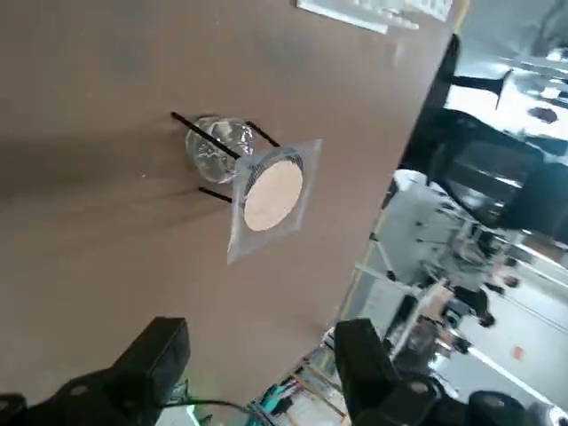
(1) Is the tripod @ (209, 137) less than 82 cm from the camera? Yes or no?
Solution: Yes.
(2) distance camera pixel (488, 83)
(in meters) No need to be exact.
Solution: Somewhere near 1.57 m.
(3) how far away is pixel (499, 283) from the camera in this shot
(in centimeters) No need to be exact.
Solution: The camera is 574 cm from pixel (499, 283).
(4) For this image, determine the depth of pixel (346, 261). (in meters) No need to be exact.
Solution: Its depth is about 0.97 m.
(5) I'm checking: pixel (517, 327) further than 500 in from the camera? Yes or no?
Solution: No.
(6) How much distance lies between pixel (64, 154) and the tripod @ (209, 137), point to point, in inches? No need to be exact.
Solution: Straight line: 5 in.
